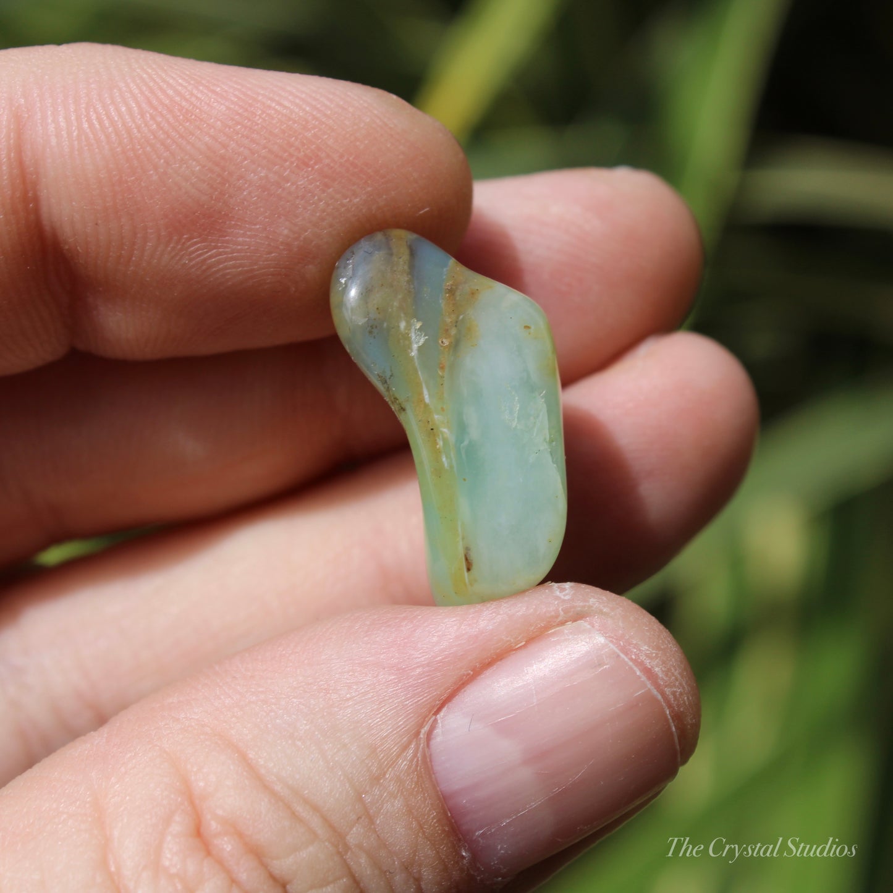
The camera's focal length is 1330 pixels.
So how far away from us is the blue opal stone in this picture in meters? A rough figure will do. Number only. 0.09
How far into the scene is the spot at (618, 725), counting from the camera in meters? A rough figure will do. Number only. 0.08
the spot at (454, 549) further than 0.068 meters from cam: Yes
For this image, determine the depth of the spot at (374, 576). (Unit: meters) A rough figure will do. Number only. 0.11
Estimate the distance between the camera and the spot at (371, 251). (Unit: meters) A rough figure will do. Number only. 0.09
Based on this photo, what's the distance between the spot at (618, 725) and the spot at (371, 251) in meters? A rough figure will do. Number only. 0.03
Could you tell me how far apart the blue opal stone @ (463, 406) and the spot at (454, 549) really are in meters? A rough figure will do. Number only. 0.01
